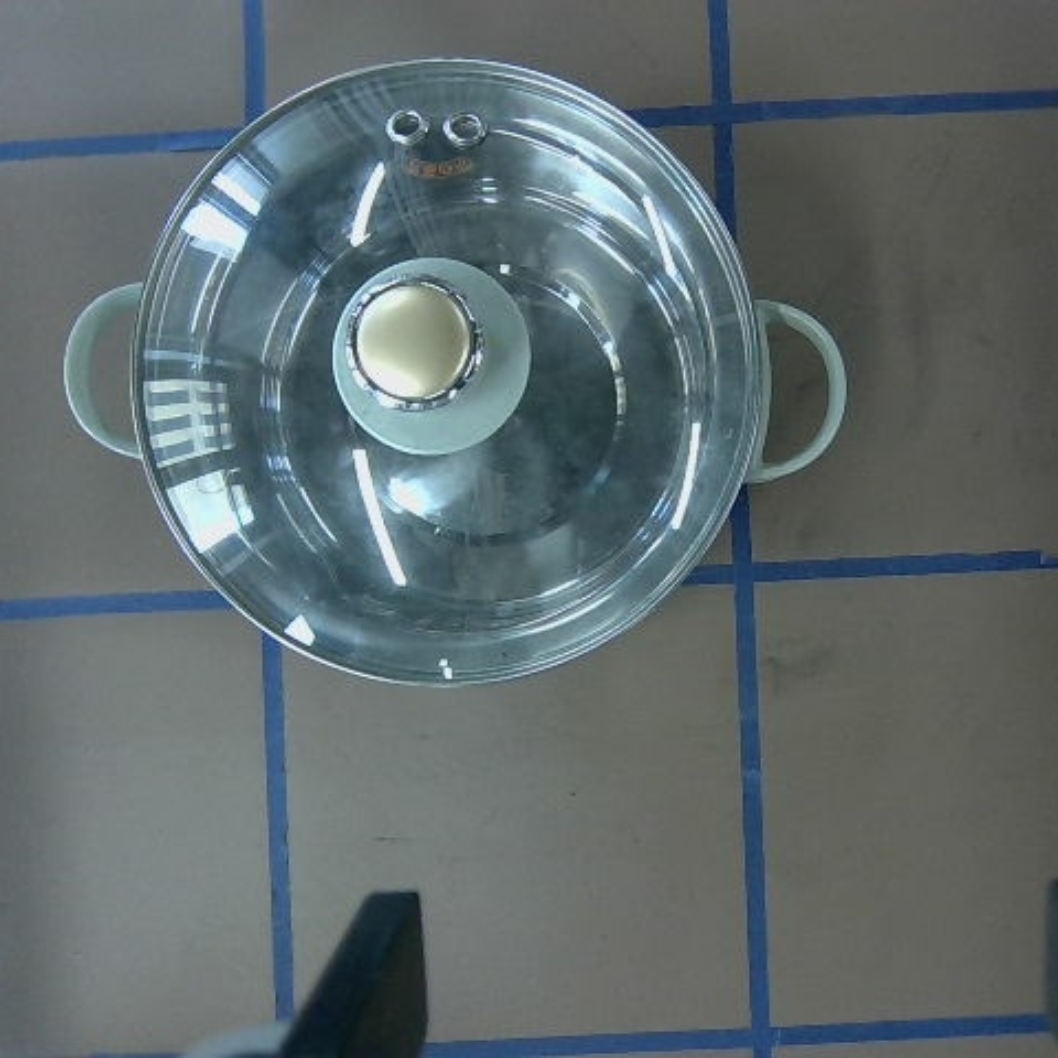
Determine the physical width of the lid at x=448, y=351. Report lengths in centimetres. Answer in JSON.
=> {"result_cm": 24}
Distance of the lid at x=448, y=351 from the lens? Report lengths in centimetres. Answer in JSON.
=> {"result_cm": 33}
